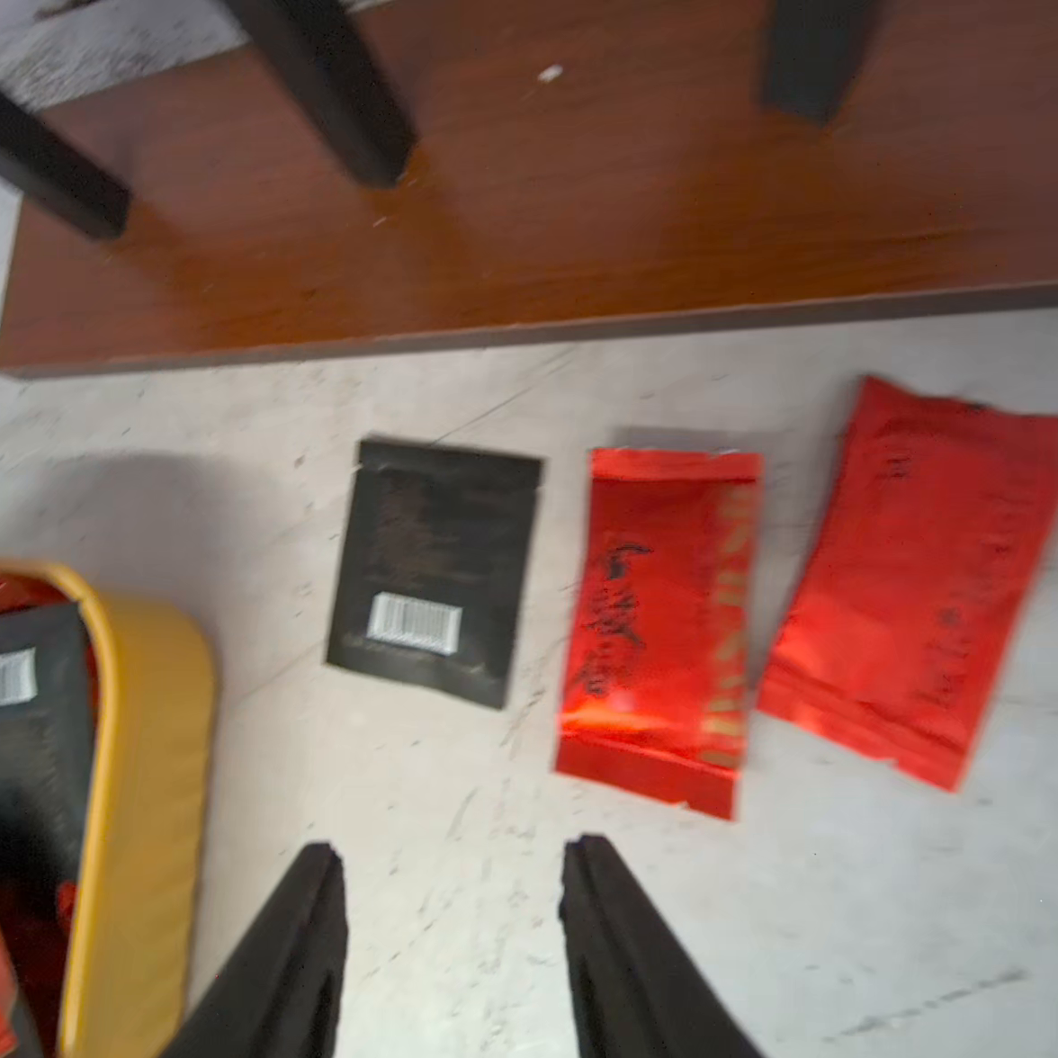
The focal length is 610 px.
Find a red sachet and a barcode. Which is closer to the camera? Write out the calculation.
Red sachet: at (948, 492), depth ~ 17.3 cm
Barcode: at (420, 623), depth ~ 23.3 cm
Depths: 17.3 < 23.3
Closer: red sachet
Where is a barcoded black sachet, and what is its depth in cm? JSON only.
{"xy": [438, 530], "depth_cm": 23.7}
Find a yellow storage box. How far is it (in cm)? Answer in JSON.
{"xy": [121, 1017], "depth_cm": 21.0}
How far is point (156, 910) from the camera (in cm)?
22.5
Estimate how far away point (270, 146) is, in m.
0.282
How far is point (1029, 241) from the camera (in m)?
0.171
